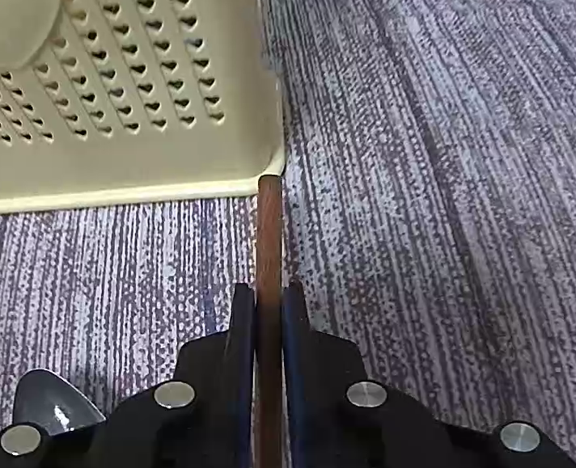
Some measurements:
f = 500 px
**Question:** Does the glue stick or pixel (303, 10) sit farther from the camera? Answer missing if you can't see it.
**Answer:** missing

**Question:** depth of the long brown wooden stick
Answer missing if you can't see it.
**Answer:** 13.7 cm

